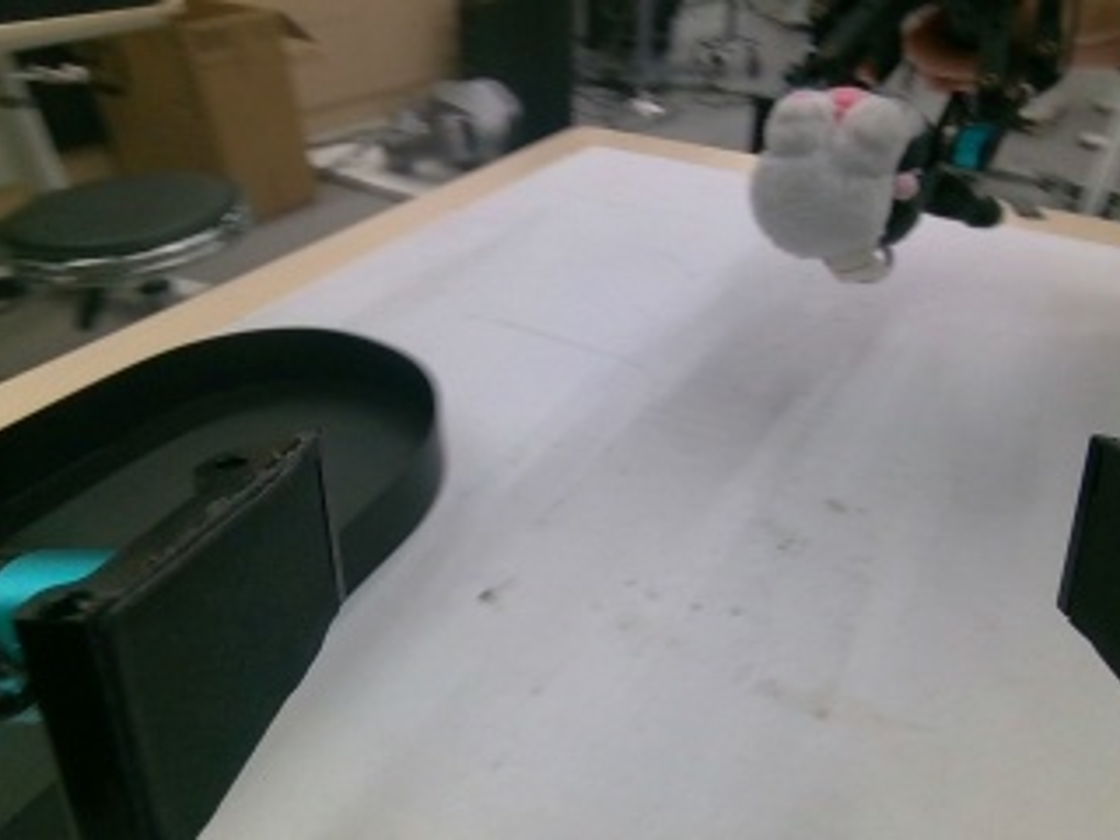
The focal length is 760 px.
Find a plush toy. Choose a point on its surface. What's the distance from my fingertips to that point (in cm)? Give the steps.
Where the fingertips would meet: pixel (688, 470), depth ≈ 11.4 cm
Plush toy: pixel (841, 131), depth ≈ 24.2 cm
Ahead = object depth - fingertip depth = 24.2 - 11.4 = 12.8 cm
Right of the fingertips ≈ 6.0 cm
Down from the fingertips ≈ -10.0 cm
Straight-line distance = √(ahead² + right² + down²) = √(12.8² + 6.0² + (-10.0)²) = 17.3 cm
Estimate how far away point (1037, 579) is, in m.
0.285
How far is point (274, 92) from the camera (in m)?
2.129
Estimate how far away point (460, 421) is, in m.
0.358
